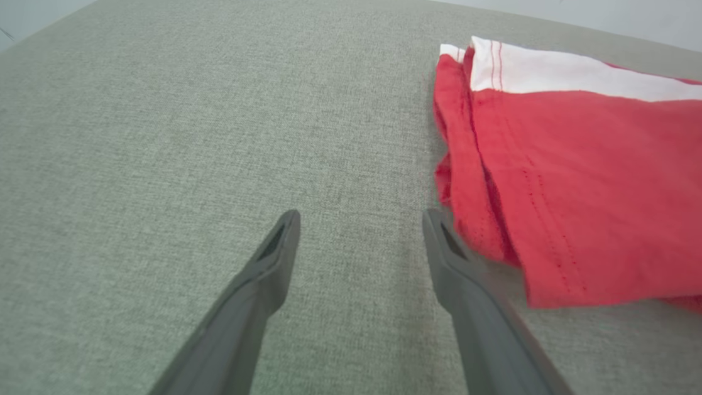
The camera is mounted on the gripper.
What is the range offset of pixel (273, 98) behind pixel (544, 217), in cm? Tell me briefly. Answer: By about 6.6 cm.
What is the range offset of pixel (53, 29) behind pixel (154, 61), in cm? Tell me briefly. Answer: By about 3.8 cm.
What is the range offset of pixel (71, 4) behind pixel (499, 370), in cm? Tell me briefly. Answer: By about 47.9 cm.
